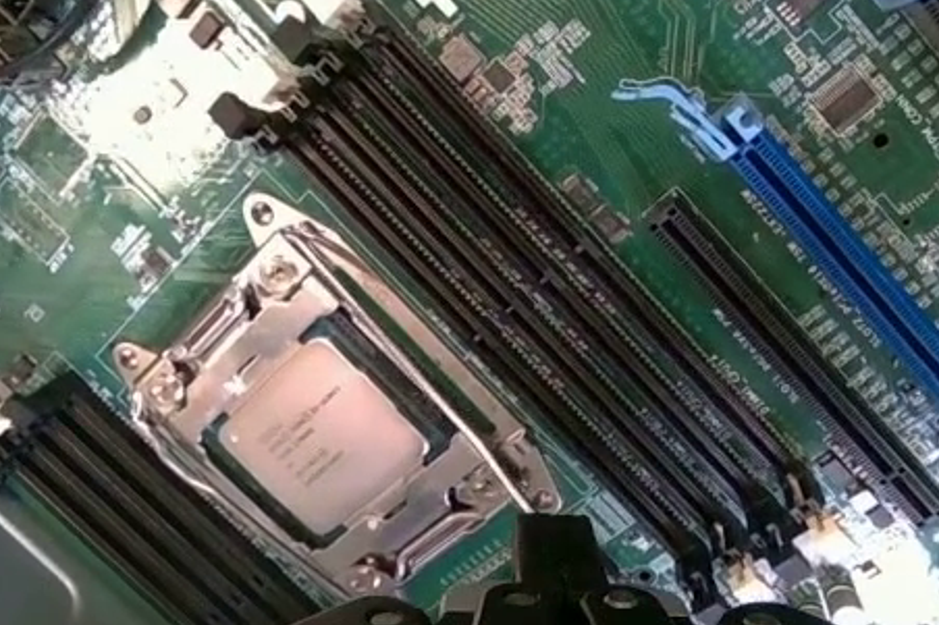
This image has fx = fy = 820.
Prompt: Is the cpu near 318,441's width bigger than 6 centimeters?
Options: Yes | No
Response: No

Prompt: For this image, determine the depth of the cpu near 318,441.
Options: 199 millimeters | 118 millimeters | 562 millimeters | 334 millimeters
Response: 199 millimeters

